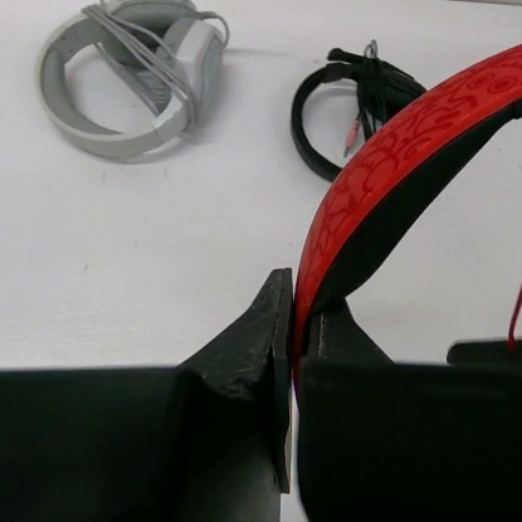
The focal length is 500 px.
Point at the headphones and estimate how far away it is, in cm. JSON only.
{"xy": [159, 43], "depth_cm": 51.2}
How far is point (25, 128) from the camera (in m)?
0.532
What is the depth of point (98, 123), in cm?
55.3
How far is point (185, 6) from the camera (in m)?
0.538
